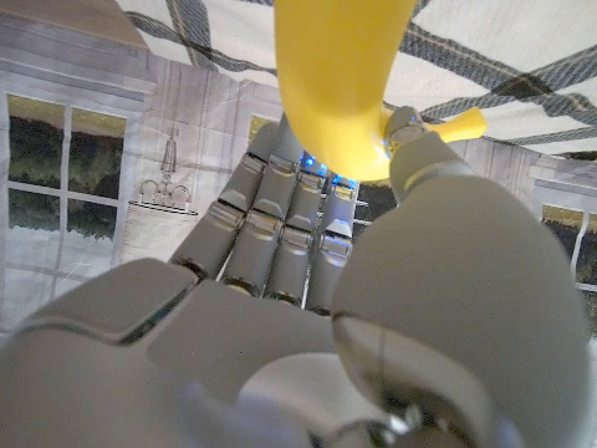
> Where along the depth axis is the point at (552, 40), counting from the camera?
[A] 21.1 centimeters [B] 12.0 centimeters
A
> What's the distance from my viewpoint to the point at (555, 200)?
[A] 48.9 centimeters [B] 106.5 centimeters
A
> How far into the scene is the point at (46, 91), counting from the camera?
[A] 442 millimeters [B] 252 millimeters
A
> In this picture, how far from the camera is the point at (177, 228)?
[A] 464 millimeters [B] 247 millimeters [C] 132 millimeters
A
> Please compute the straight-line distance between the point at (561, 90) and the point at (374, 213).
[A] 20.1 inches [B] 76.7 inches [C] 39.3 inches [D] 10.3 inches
D
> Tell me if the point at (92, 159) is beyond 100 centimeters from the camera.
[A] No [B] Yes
A
